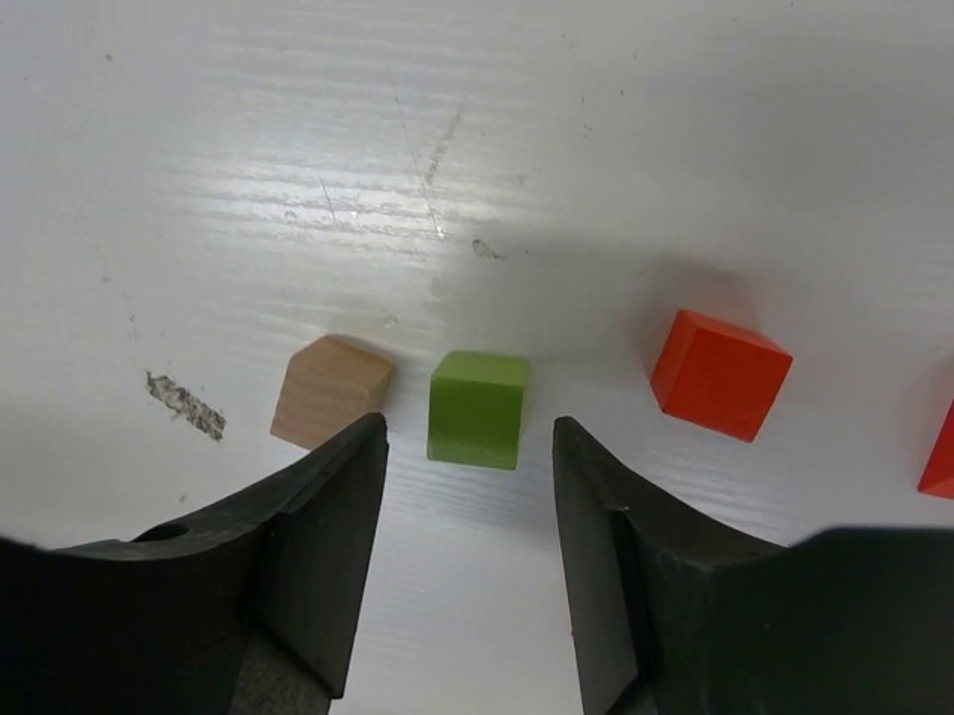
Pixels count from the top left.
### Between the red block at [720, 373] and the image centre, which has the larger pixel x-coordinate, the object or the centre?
the object

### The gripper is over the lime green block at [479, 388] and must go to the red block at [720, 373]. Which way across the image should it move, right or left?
right

